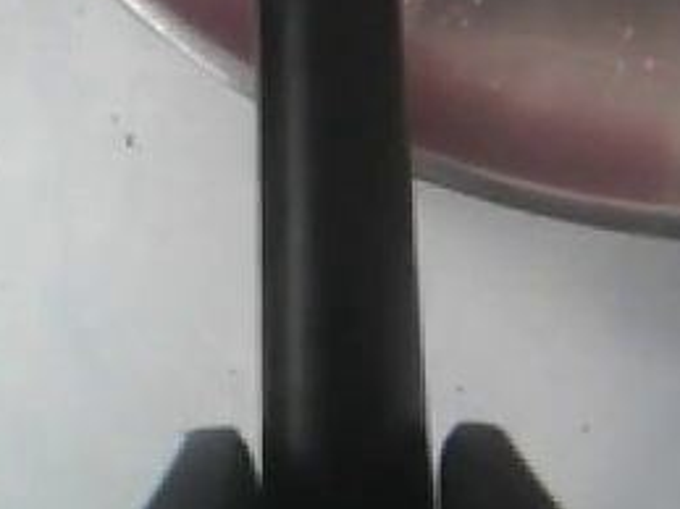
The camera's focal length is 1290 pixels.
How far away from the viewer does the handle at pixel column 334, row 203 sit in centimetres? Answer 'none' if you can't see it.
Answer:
The camera is 11.1 cm from the handle at pixel column 334, row 203.
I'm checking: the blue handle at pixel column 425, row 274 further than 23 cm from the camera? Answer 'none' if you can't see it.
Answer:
none
